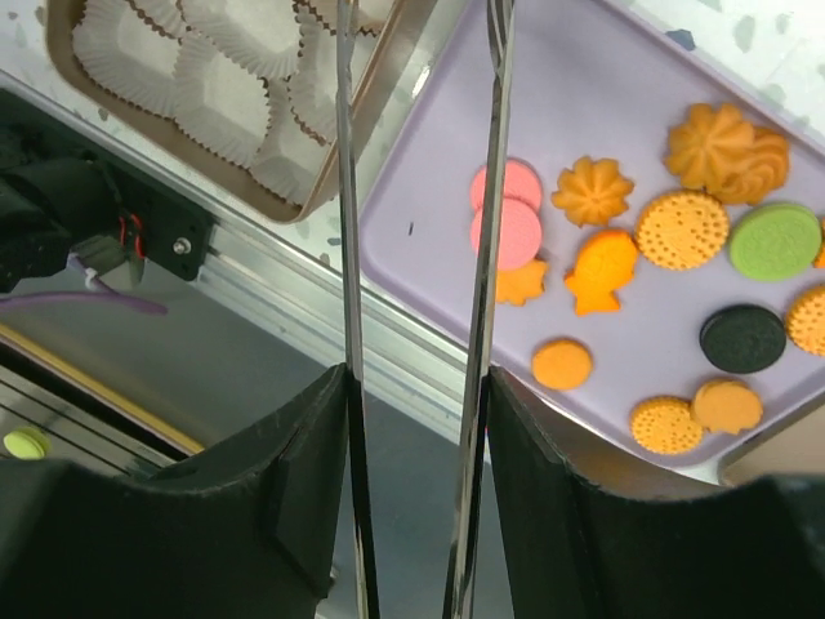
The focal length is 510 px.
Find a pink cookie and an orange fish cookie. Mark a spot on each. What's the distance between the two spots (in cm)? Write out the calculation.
Pink cookie: pixel (520, 245), depth ≈ 31.3 cm
Orange fish cookie: pixel (606, 261), depth ≈ 30.5 cm
Difference in the image plane ≈ 5.2 cm
Depth difference = 31.3 − 30.5 = 0.8 cm
Straight-line distance = √(difference in the image plane² + depth difference²) = √(5.2² + 0.8²) = 5.3 cm
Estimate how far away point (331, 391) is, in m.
0.120
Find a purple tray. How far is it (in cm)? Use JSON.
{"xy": [602, 84], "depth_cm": 27.2}
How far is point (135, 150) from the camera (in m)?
0.389
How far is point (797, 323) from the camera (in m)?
0.295
